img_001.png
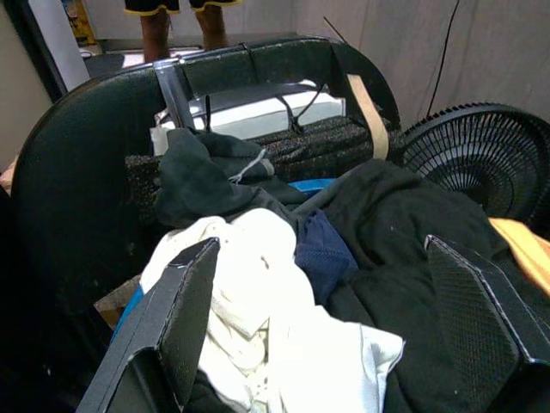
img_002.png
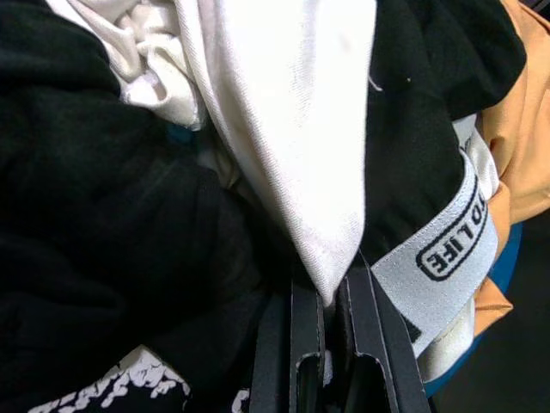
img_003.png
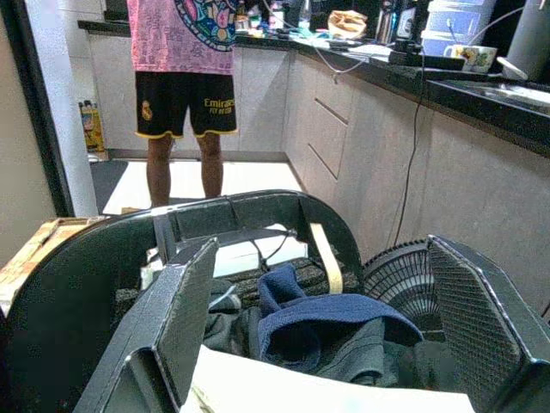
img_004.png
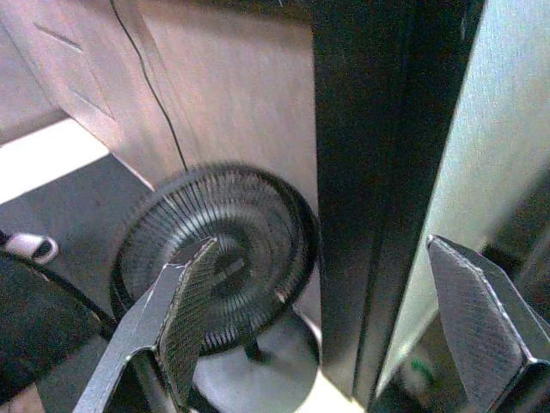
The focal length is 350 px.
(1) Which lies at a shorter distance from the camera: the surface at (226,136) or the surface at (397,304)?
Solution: surface at (397,304)
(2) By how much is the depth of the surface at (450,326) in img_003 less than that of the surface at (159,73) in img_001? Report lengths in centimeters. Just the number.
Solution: 19.4
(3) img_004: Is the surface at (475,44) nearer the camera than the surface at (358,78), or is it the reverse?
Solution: surface at (475,44)
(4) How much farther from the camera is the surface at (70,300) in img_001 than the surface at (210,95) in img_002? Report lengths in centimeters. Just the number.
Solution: 24.2
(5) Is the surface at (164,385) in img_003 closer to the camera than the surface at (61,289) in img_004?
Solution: Yep
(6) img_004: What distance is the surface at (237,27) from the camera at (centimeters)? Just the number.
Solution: 45.3
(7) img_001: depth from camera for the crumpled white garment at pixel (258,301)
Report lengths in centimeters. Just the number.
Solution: 16.4
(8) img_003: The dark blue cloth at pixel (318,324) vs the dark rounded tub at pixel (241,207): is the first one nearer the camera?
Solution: Yep
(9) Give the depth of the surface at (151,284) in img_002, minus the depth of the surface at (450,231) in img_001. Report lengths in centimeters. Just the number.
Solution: -13.9
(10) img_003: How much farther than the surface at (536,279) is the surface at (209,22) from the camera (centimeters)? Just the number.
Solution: 47.6
